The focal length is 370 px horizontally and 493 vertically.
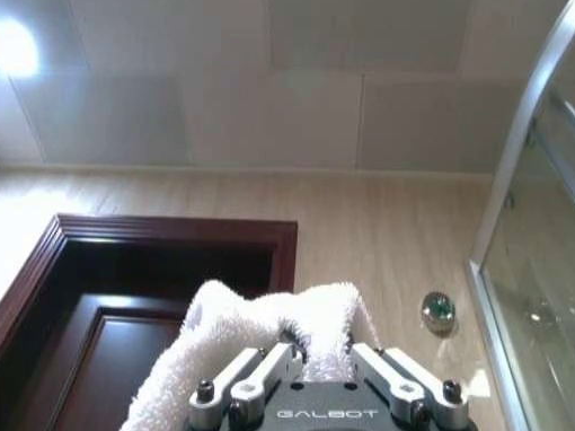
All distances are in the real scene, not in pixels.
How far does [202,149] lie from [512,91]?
3.422ft

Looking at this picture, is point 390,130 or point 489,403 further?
point 390,130

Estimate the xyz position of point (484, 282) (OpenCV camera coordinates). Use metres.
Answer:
(0.544, 0.139, 0.994)

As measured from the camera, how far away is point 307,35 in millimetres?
1110

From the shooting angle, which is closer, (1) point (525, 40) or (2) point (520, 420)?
(2) point (520, 420)

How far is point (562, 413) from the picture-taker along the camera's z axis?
74.6 cm

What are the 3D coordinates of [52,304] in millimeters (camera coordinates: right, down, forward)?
(-719, 203, 1127)

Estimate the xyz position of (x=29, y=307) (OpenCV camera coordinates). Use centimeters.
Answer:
(-73.2, 19.6, 104.9)

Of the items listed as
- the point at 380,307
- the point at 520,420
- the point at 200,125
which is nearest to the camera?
the point at 520,420

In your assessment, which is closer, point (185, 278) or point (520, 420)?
point (520, 420)

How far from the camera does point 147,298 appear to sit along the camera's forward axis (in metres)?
1.187

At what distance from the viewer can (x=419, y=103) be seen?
1.182 metres

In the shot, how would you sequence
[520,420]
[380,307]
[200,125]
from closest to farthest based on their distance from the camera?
[520,420] → [380,307] → [200,125]

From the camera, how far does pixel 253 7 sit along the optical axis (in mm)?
1084

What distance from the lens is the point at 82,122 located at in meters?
1.337

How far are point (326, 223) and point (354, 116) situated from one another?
28.8 cm

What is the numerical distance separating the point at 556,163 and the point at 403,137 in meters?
0.569

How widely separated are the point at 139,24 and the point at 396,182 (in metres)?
0.936

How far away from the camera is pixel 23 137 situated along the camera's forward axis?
139.3 centimetres

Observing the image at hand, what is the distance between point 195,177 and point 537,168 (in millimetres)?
1067

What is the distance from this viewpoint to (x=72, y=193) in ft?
4.455

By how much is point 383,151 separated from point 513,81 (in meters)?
0.423

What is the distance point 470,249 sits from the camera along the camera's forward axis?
1.115m
